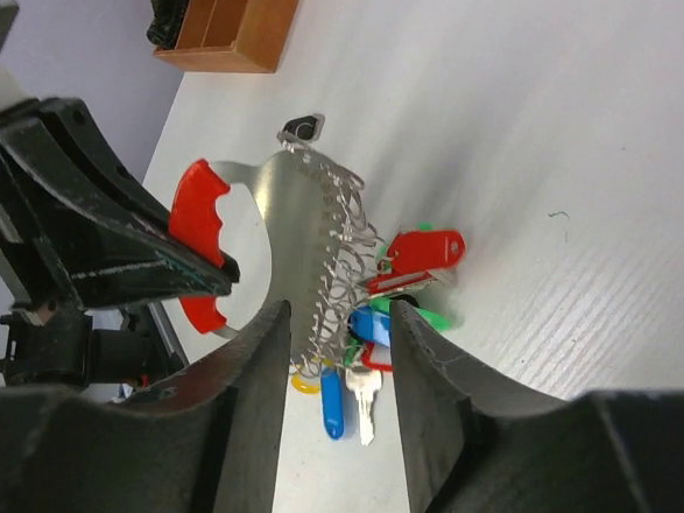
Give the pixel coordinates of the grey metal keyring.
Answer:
(270, 198)

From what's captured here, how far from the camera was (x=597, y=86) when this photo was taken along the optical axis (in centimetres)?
22.5

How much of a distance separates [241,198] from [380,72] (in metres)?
0.197

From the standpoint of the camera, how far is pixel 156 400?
69 millimetres

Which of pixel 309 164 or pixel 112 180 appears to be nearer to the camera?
pixel 309 164

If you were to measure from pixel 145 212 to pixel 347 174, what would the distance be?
107mm

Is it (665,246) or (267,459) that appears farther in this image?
(665,246)

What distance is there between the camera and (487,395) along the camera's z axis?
0.242 ft

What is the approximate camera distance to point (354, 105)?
1.187ft

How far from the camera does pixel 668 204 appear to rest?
0.634ft

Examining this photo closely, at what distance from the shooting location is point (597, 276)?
209mm

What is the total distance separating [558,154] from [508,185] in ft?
0.098

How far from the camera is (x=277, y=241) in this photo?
22.9cm

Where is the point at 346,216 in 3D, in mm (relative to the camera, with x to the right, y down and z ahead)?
(2, -19, 211)

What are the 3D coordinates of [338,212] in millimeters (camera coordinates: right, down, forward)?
(-2, -20, 211)

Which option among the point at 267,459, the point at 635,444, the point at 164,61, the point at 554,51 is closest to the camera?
the point at 635,444

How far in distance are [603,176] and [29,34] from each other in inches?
27.34

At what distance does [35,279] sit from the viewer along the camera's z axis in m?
0.216
